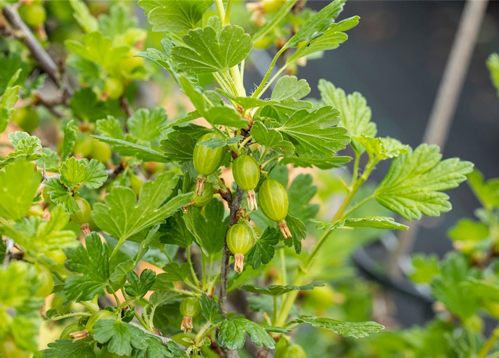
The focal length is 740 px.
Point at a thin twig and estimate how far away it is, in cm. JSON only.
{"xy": [227, 252], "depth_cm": 27.3}
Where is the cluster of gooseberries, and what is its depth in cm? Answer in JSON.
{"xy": [246, 183], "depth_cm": 25.2}
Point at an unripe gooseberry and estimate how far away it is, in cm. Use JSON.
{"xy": [206, 160], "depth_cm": 25.3}
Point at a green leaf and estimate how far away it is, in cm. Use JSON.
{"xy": [138, 211], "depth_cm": 25.6}
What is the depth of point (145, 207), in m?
0.26
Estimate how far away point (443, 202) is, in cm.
29.6
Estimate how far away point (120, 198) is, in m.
0.25
